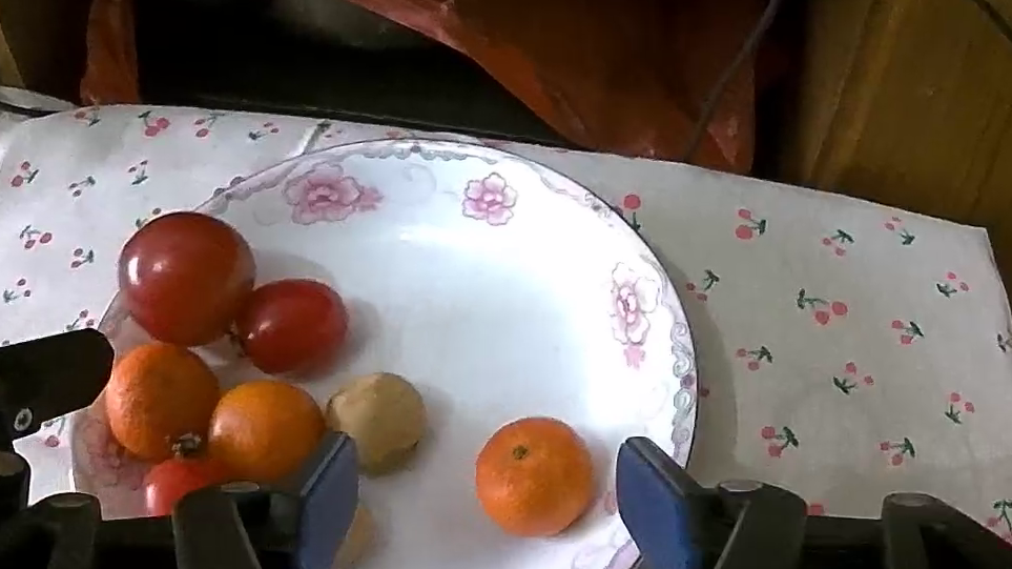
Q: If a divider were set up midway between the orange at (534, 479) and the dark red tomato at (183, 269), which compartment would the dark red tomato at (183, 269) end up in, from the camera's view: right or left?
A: left
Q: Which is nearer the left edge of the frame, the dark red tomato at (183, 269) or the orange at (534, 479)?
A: the dark red tomato
